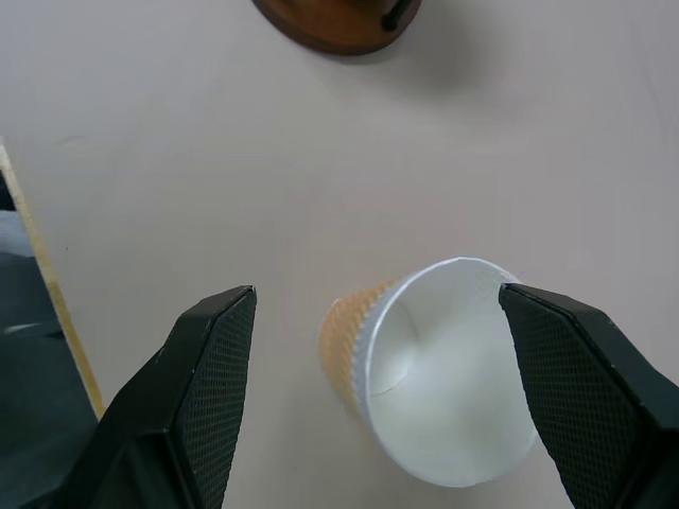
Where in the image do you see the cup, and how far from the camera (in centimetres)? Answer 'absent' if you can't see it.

x=436, y=371, 20.3 cm

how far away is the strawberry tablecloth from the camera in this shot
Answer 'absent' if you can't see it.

absent

